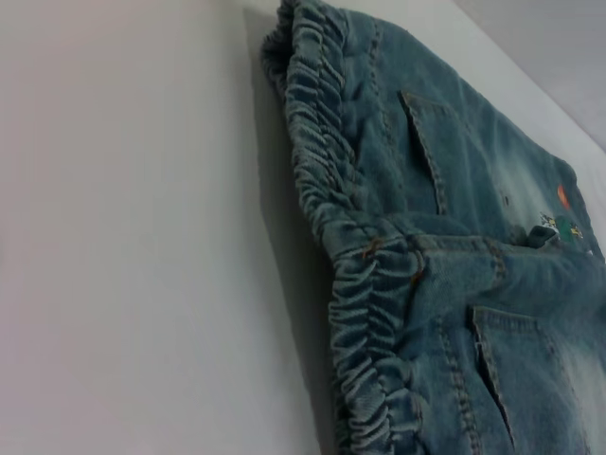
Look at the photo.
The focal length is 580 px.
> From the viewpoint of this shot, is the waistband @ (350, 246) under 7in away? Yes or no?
No.
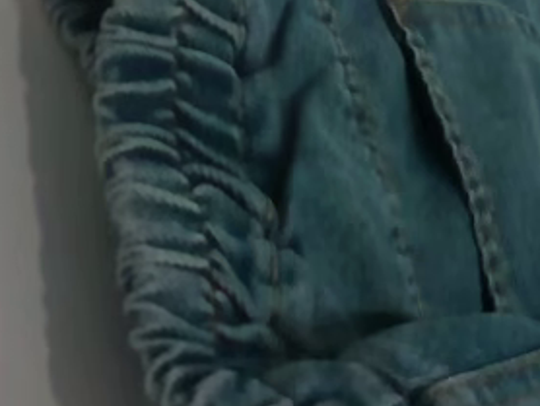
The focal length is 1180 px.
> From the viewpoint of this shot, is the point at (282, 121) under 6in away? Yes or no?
No.
